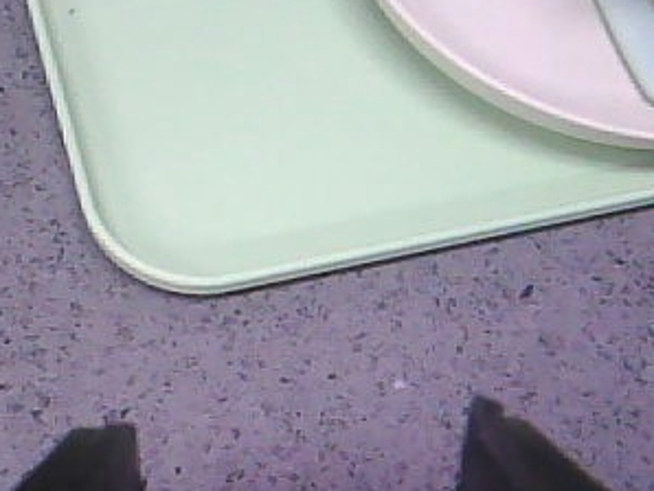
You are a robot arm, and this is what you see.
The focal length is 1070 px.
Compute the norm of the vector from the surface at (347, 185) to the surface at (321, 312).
About 4.6 centimeters
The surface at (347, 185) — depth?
About 34.1 centimeters
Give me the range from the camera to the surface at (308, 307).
About 31.7 centimeters
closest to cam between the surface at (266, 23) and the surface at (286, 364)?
The surface at (286, 364)
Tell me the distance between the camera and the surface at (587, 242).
About 34.8 centimeters
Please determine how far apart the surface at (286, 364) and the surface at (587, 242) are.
About 11.0 centimeters
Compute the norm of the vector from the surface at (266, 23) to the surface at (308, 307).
About 11.1 centimeters
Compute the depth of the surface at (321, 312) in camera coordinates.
About 31.7 centimeters
